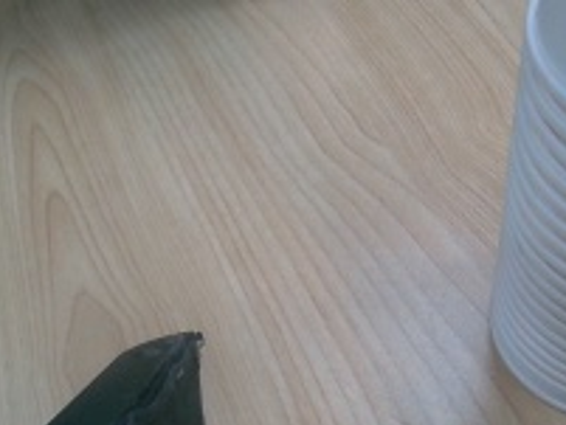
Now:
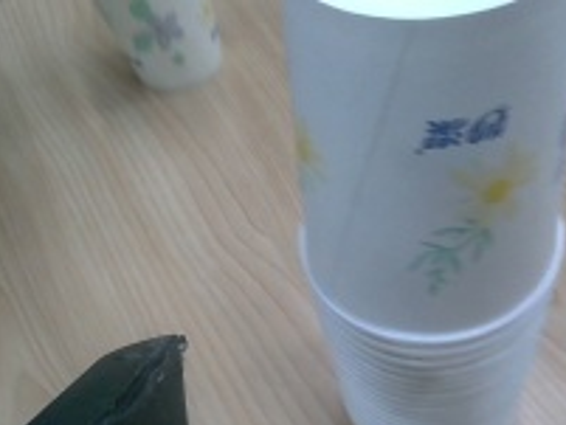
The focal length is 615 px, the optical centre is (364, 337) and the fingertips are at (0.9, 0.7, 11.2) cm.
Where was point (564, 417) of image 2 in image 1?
out of view
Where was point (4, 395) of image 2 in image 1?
[57, 314]
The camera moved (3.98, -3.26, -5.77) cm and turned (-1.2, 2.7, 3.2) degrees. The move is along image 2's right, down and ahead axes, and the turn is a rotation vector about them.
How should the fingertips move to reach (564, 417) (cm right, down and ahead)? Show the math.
Same point in image 1: out of view, so can't triangulate
Estimated depth ≈ 24.4 cm
Right of the camera = (x − centre x) × depth ÷ focal length = (564 − 364) × 24.4 ÷ 615 = 7.9 cm
Down from the camera = (y − centre y) × depth ÷ focal length = (417 − 337) × 24.4 ÷ 615 = 3.2 cm
Offset = (right, down, depth) − fingertips = (7.9, 3.2, 24.4) − (0.9, 0.7, 11.2) = (7.0, 2.5, 13.2) cm
Between the fingers? no
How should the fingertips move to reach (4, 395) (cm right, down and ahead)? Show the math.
Same point in image 1: (57, 314)
Lens distortion: small
Without the rotation = (57, 314) rotated by (1.2, -2.7, -3.2) degrees = (18, 319)
Parallax in y = 319 − 395 = -76 px
Pixels from centre = 319 − 337 = -18 px
Depth = (focal length × move down − pixels from centre × move ahead) ÷ parallax = (615 × (-3.26) − (-18) × (-5.77)) ÷ (-76) = (-2004.9 − 103.86) ÷ (-76) = -2108.76 ÷ (-76) = 27.7 cm
Right of the camera = (x − centre x) × depth ÷ focal length = (4 − 364) × 27.7 ÷ 615 = -16.2 cm
Down from the camera = (y − centre y) × depth ÷ focal length = (395 − 337) × 27.7 ÷ 615 = 2.6 cm
Offset = (right, down, depth) − fingertips = (-16.2, 2.6, 27.7) − (0.9, 0.7, 11.2) = (-17.1, 1.9, 16.5) cm
Between the fingers? no
